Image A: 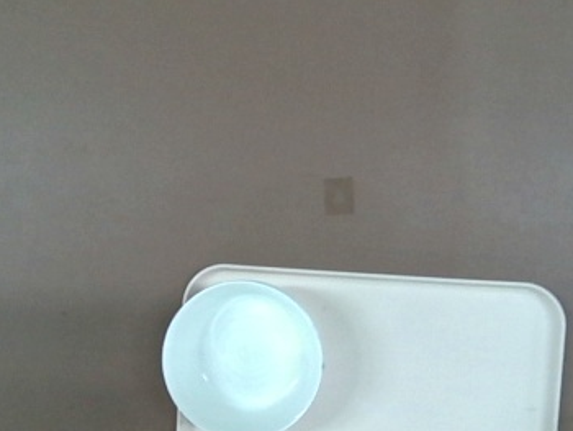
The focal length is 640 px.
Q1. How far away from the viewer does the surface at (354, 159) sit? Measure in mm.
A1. 518

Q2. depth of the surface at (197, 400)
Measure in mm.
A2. 483

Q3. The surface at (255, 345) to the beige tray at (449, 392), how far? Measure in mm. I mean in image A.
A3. 161

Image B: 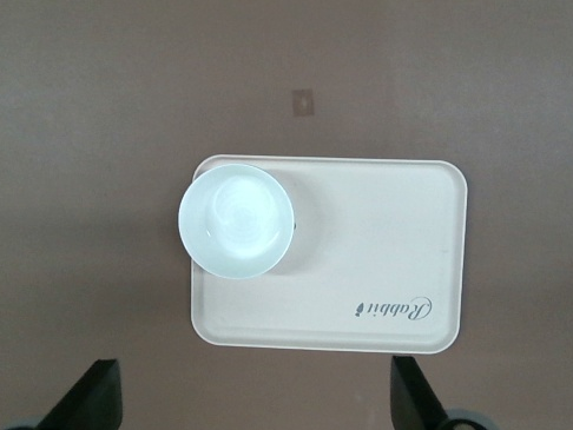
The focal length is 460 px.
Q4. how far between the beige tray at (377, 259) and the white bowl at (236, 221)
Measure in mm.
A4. 166

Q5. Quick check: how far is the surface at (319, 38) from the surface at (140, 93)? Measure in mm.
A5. 210

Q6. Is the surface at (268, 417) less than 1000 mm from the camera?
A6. yep

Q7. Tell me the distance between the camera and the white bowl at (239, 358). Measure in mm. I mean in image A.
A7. 500

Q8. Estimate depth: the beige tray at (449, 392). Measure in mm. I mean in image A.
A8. 502

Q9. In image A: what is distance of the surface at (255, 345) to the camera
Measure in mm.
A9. 500

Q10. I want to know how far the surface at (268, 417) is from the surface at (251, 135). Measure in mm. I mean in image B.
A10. 333

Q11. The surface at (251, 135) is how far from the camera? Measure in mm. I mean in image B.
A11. 512

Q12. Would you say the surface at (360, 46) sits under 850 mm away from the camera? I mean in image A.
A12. yep

